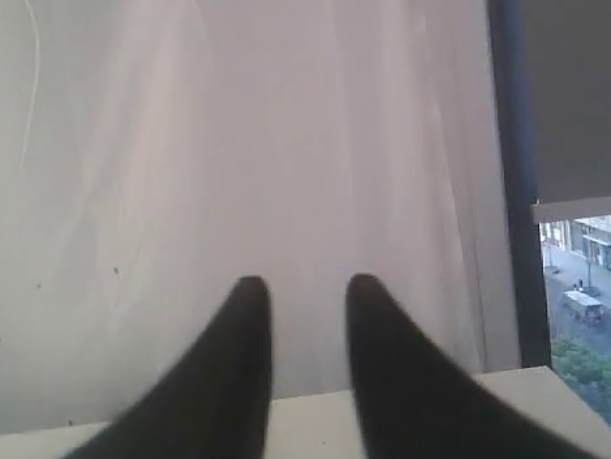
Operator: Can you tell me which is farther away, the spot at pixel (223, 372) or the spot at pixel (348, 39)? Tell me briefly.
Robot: the spot at pixel (348, 39)
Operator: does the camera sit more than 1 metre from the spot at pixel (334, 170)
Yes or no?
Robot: no
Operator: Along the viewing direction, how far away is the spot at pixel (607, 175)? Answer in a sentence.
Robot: The spot at pixel (607, 175) sits about 0.819 metres away.
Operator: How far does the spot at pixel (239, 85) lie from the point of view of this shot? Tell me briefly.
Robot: 0.749 metres.
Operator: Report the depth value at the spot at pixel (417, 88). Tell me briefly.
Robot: About 0.764 metres from the camera.
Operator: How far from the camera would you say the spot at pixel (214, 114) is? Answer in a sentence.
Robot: The depth is 0.754 metres.
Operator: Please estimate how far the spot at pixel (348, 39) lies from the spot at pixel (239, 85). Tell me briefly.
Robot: Estimated: 0.141 metres.
